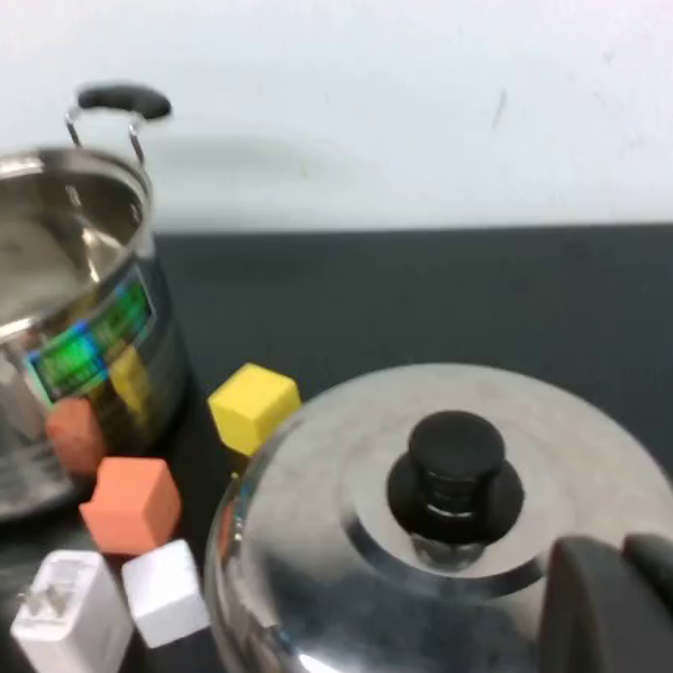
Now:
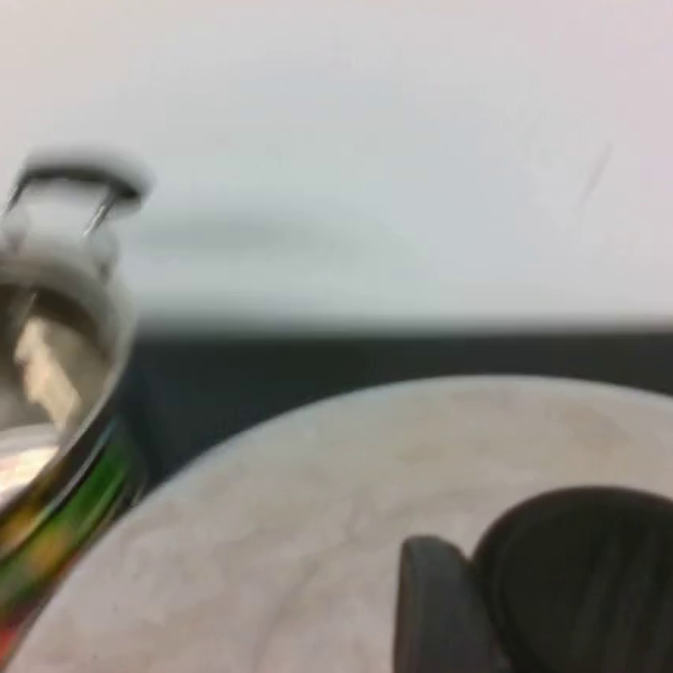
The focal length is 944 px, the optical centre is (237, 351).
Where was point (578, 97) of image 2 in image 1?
[472, 17]
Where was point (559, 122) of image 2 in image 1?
[459, 37]
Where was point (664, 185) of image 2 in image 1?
[537, 85]
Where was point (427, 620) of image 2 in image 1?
on the gripper
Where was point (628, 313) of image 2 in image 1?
[517, 188]
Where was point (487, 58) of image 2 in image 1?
out of view
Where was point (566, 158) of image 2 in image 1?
[465, 65]
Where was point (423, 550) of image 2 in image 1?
on the gripper
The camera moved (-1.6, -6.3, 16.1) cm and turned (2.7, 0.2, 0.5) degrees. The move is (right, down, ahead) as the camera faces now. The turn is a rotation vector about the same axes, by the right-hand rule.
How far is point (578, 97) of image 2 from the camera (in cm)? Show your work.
In image 1: (472, 17)
Lens distortion: small
With the camera's turn undone = (472, 17) rotated by (-2.7, -0.2, -0.5) degrees = (462, 65)
Parallax in x = 462 − 578 = -116 px
Pixels from centre = 462 − 237 = 225 px
Depth = (focal length × move right − pixels from centre × move ahead) ÷ parallax = (944 × (-1.6) − 225 × 16.1) ÷ (-116) = (-1510.4 − 3622.5) ÷ (-116) = -5132.9 ÷ (-116) = 44.2 cm
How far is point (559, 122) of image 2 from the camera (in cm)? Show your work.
In image 1: (459, 37)
Lens distortion: small
With the camera's turn undone = (459, 37) rotated by (-2.7, -0.2, -0.5) degrees = (450, 84)
Parallax in x = 450 − 559 = -109 px
Pixels from centre = 450 − 237 = 213 px
Depth = (focal length × move right − pixels from centre × move ahead) ÷ parallax = (944 × (-1.6) − 213 × 16.1) ÷ (-109) = (-1510.4 − 3429.3) ÷ (-109) = -4939.7 ÷ (-109) = 45.3 cm
